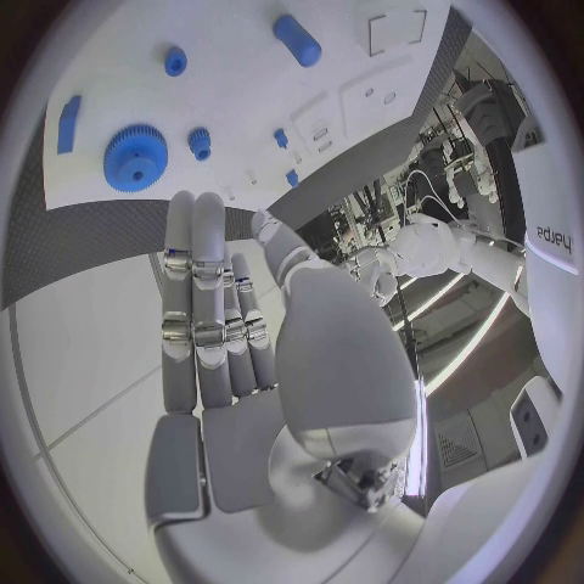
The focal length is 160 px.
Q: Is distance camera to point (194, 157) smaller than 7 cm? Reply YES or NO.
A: NO
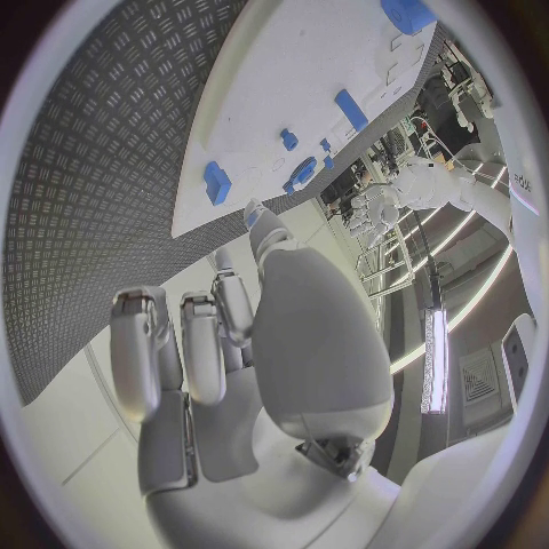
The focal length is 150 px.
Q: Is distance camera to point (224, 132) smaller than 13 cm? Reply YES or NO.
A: YES
